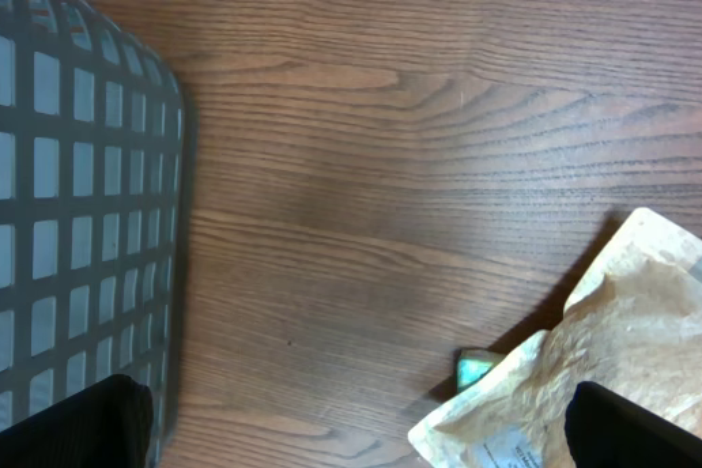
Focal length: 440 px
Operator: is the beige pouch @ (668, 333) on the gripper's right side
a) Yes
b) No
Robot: a
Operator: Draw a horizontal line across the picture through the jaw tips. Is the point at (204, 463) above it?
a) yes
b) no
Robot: b
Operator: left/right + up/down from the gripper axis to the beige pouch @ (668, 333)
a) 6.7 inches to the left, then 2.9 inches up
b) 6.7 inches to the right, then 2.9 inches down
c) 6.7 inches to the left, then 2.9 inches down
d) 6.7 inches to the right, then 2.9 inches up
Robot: b
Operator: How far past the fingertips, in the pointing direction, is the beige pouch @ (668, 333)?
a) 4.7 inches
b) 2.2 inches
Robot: a
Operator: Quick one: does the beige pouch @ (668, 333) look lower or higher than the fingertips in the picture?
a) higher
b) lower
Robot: a
